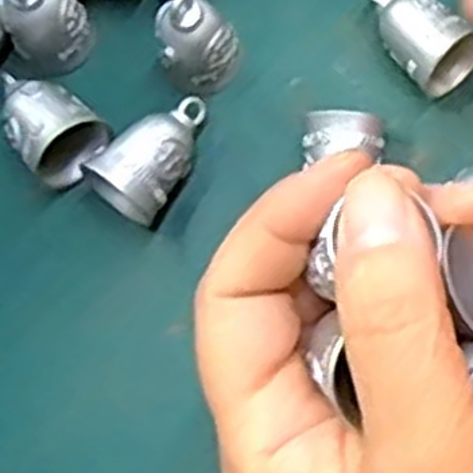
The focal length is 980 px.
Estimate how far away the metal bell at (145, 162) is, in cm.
27.7
